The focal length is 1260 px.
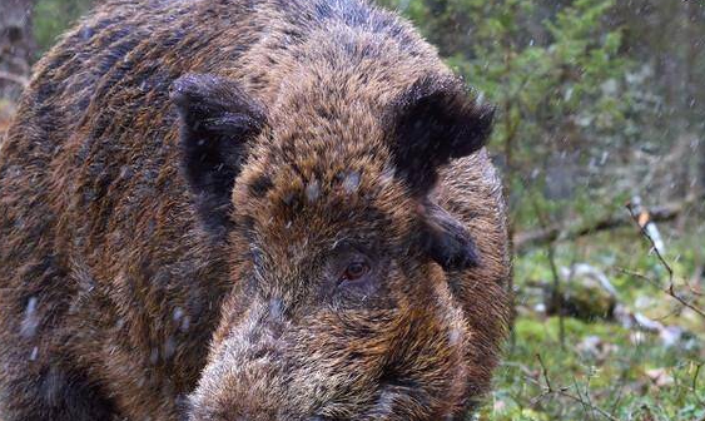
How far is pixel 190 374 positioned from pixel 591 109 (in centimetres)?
848

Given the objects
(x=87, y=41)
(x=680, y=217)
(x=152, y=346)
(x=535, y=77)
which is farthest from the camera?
(x=680, y=217)

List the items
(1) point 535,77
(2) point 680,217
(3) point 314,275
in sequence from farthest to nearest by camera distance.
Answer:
(2) point 680,217 > (1) point 535,77 > (3) point 314,275

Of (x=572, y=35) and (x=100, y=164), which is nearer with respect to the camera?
(x=100, y=164)

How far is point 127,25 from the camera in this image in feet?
19.0

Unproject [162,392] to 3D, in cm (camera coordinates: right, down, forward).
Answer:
(-75, 72, 491)

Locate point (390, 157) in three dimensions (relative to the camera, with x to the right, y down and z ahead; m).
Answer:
(0.12, -0.18, 4.19)

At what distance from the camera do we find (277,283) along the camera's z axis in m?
3.99

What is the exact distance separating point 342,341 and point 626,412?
3.16m

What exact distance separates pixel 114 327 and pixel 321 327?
1.57 meters

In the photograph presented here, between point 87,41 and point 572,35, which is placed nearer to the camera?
point 87,41

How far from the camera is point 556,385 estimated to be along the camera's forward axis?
739cm

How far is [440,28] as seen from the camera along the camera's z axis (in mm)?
12193

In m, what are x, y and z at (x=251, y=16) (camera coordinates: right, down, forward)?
(-0.42, -0.79, 5.22)

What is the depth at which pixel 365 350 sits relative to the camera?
391 cm

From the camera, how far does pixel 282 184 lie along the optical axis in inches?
161

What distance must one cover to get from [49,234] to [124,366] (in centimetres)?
78

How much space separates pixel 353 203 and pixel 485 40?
27.1 feet

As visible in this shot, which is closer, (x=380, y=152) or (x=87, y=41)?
(x=380, y=152)

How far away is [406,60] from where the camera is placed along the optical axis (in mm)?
4805

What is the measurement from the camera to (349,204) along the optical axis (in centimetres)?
405

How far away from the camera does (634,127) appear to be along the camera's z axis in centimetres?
1700

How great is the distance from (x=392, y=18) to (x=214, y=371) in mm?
2091
